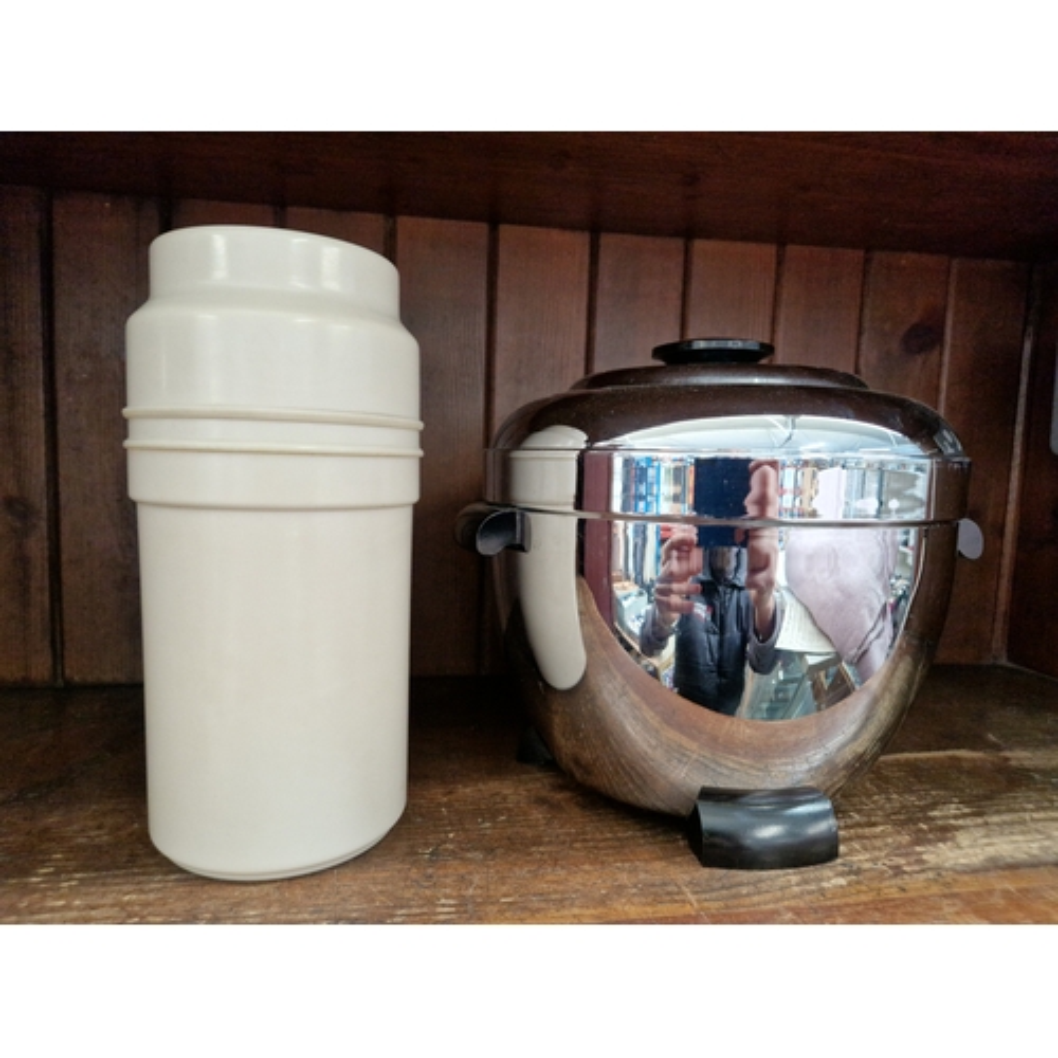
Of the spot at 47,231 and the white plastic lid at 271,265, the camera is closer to the white plastic lid at 271,265.
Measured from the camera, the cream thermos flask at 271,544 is 37 centimetres away.
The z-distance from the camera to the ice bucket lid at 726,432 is 39 centimetres.
